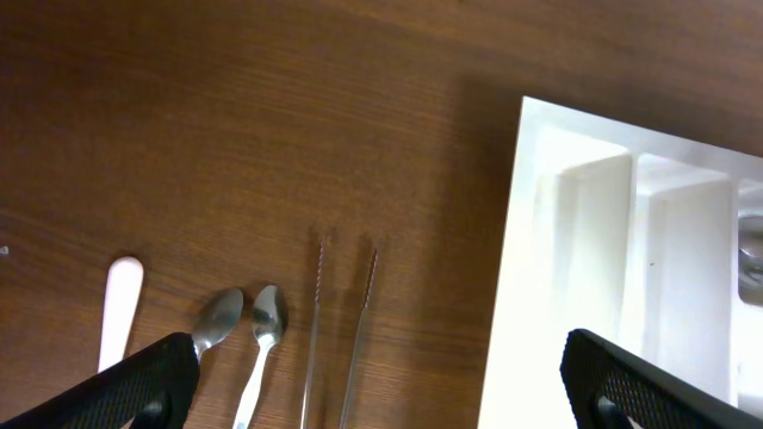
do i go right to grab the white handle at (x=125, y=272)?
no
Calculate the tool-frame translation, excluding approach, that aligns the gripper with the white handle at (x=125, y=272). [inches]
The gripper should go 7.1 in to the left and 3.3 in down.
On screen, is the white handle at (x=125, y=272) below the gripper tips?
No.
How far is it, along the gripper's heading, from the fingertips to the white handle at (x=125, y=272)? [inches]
6.1 in along the approach axis.
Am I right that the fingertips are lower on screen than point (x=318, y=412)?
No.
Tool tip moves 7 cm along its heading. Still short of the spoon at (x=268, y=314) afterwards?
yes
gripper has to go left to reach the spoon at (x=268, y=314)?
yes
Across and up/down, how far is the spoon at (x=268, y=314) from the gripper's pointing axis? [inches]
The in-plane displacement from the gripper axis to the spoon at (x=268, y=314) amounts to 3.2 in to the left and 4.4 in down.
